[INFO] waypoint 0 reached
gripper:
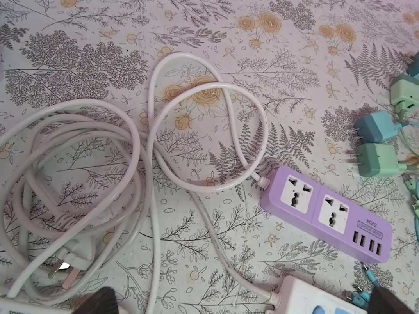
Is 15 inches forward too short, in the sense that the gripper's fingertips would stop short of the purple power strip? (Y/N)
N
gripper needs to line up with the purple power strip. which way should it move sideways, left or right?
right
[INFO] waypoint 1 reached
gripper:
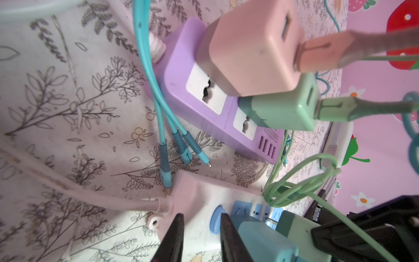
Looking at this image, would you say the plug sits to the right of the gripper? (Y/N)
Y
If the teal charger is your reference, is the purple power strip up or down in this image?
up
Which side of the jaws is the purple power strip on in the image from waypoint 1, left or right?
left
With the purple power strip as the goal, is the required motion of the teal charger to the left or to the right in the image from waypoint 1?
left
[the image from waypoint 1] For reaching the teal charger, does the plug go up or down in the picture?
down
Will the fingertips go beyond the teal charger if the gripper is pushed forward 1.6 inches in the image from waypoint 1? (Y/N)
Y
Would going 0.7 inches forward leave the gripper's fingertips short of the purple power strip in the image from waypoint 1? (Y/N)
Y
